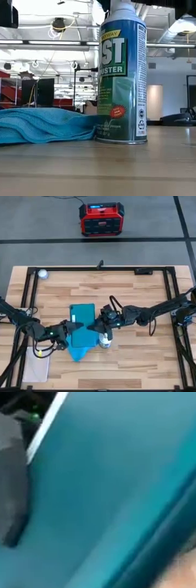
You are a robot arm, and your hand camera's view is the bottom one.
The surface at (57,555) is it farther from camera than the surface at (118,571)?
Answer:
yes
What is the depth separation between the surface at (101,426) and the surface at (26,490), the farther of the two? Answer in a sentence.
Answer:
That's about 2.3 cm.
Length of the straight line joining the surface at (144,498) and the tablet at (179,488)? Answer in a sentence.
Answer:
I get 0.7 cm.
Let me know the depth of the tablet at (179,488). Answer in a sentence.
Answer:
The tablet at (179,488) sits about 6.3 cm away.
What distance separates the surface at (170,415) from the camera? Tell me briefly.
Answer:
About 7.5 cm from the camera.
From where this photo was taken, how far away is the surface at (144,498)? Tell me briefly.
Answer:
Around 6.9 cm.
